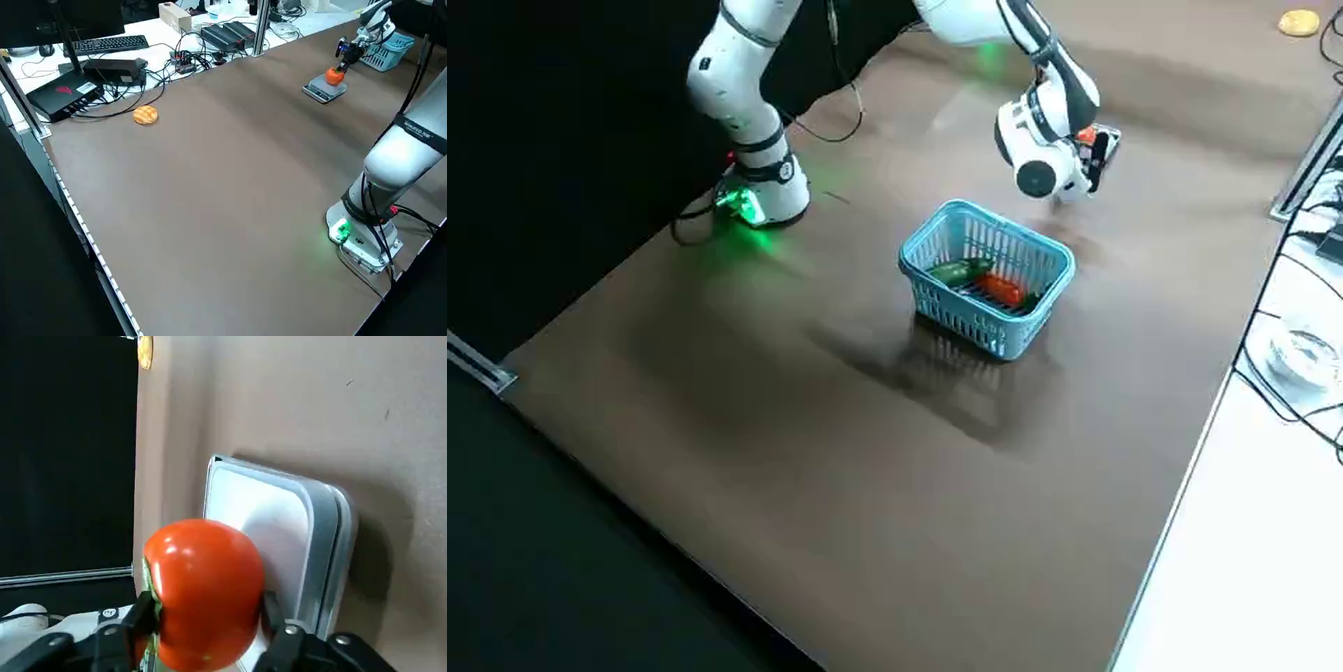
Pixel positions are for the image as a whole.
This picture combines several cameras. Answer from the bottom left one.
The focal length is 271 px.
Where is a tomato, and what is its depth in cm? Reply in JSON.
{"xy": [202, 591], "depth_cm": 12.8}
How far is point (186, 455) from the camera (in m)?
0.457
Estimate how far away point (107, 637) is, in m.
0.100
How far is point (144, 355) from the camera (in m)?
0.843
